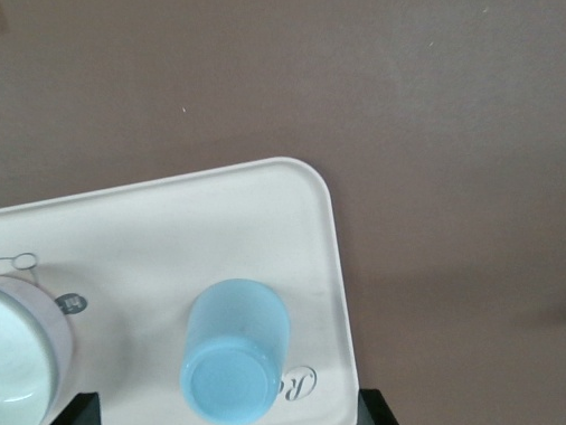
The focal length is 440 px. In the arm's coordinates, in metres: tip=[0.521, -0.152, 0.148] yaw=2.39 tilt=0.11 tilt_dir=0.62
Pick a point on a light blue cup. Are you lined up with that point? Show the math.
Light blue cup: pixel (238, 322)
Going straight down, the gripper lands at: (248, 284)
Gap right in the picture ≈ -0.003 m
Gap up in the picture ≈ -0.008 m
Picture right, in the arm's axes = (cos(yaw), sin(yaw)) = (cos(2.39), sin(2.39)) = (-0.731, 0.683)
Picture up, in the arm's axes = (-sin(yaw), cos(yaw)) = (-0.683, -0.731)
Move = gap right × picture right + gap up × picture up = -0.003 × (-0.731, 0.683) + (-0.008) × (-0.683, -0.731) = (0.008, 0.004) m
New position = tip + move = (0.521, -0.152) + (0.008, 0.004) = (0.529, -0.148) m
Length of the move = √(0.008² + 0.004²) = 0.009 m
Lined up (within 0.02 m)? 0.009 < 0.02, so yes
